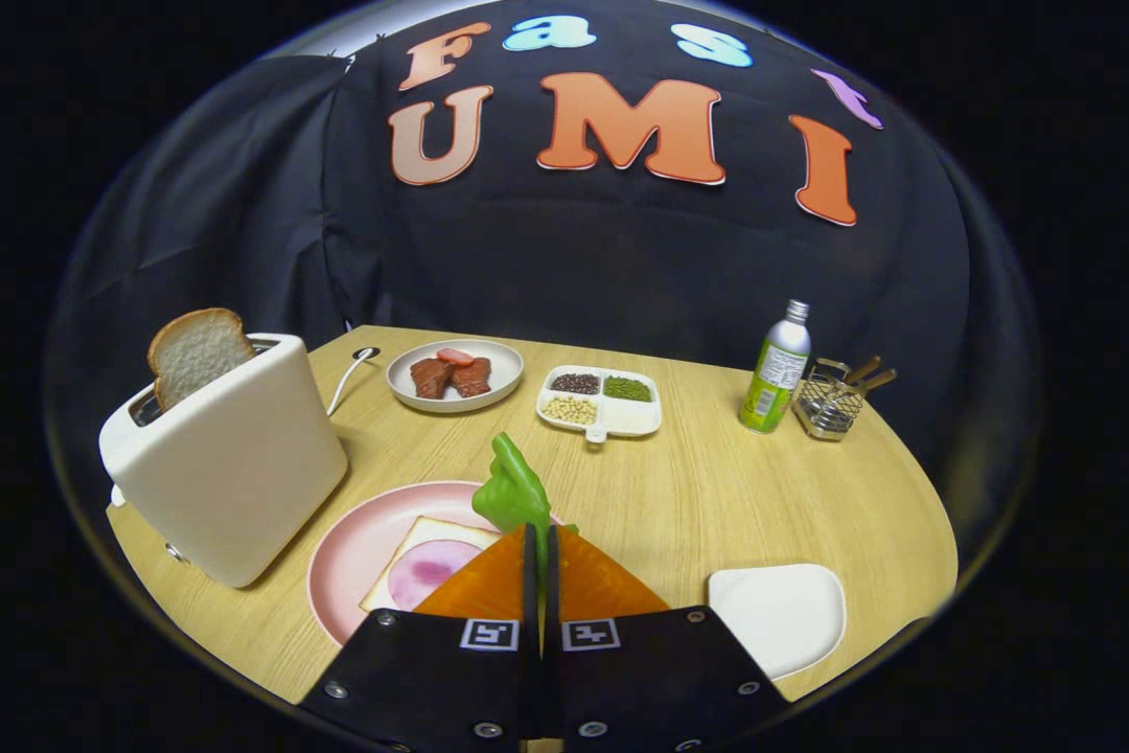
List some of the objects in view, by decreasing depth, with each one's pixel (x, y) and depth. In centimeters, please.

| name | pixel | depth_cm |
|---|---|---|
| white round plate | [507, 364] | 57.0 |
| brown meat piece | [470, 381] | 50.2 |
| brown meat piece | [430, 377] | 48.5 |
| white divided tray | [619, 417] | 44.0 |
| metal wire basket | [827, 407] | 38.2 |
| green bottle | [785, 351] | 35.6 |
| bread slice | [423, 529] | 24.0 |
| pink plate | [346, 563] | 20.2 |
| pink ham slice | [417, 573] | 19.7 |

